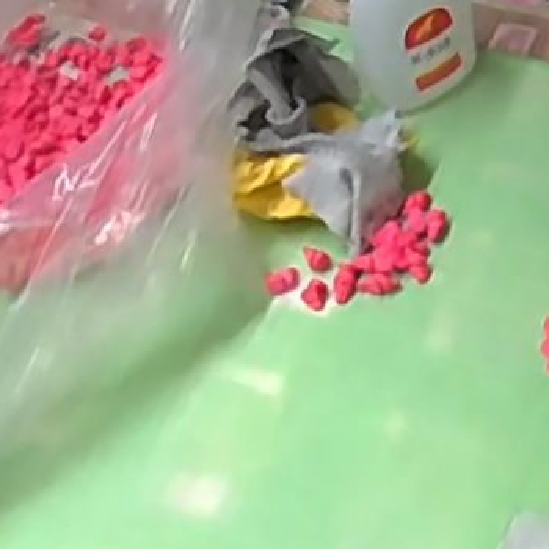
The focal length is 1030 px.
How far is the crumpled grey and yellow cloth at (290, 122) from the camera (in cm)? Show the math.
Endpoints: (247, 71), (399, 206)
True size ≈ 6.9 cm
Size in pixels = √((399 − 247)² + (206 − 71)²) = 203 px
Depth = focal length × true size / size in pixels = 1030 × 6.9 / 203 = 35.0 cm
